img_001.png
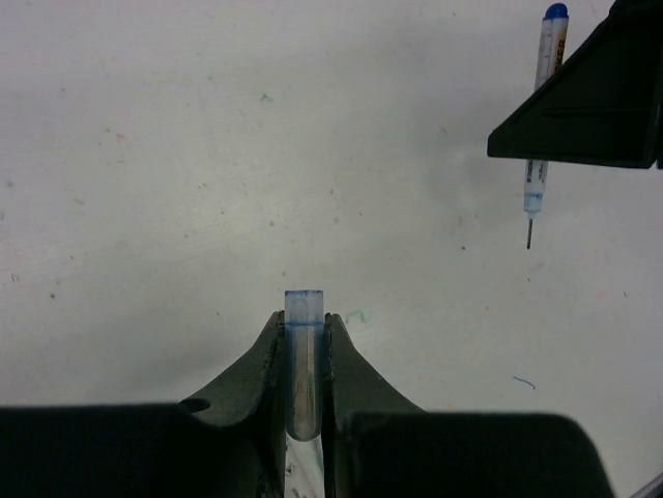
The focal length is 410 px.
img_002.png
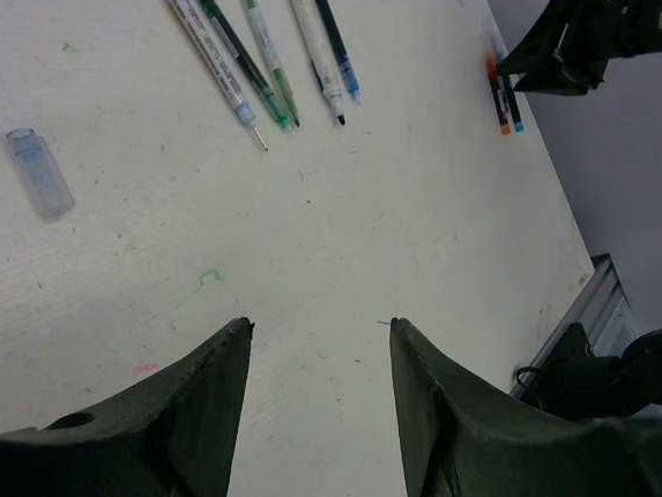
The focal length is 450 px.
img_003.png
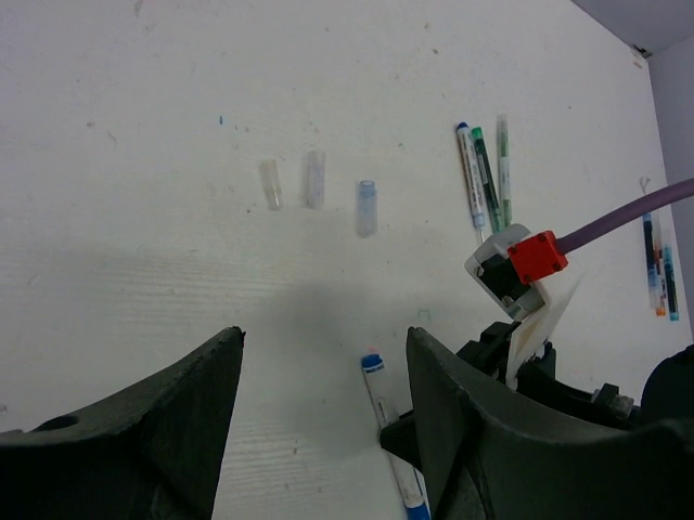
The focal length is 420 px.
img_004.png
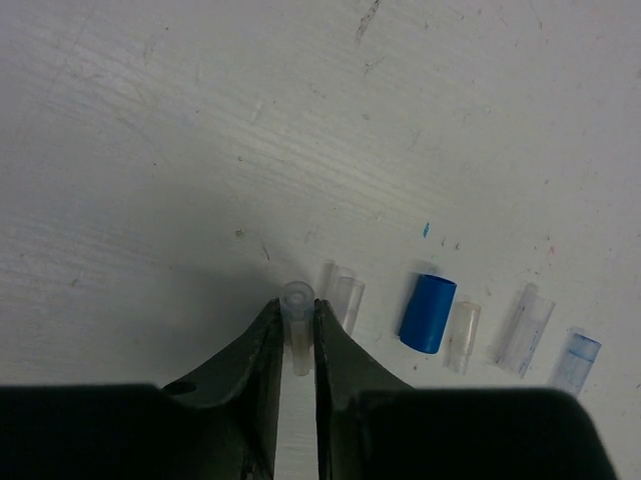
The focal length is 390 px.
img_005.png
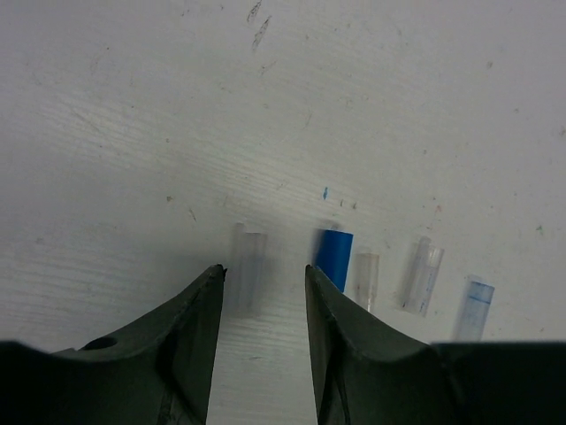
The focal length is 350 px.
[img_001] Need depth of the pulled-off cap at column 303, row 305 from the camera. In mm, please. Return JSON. {"estimate_mm": 121}
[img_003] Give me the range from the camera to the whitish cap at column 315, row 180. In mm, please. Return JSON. {"estimate_mm": 313}
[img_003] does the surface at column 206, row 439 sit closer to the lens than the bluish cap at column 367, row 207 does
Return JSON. {"estimate": true}
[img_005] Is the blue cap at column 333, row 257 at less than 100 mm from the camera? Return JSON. {"estimate": false}
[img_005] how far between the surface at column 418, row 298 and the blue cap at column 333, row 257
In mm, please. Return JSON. {"estimate_mm": 67}
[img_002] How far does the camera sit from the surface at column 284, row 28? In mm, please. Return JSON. {"estimate_mm": 357}
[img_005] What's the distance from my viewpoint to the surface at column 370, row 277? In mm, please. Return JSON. {"estimate_mm": 192}
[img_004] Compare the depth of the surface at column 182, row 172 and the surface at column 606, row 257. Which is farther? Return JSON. {"estimate": "surface at column 606, row 257"}
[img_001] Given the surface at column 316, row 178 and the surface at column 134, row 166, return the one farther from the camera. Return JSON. {"estimate": "surface at column 316, row 178"}
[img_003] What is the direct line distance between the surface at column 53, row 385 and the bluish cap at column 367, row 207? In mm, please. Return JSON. {"estimate_mm": 230}
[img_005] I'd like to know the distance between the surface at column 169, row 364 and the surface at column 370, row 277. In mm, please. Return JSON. {"estimate_mm": 139}
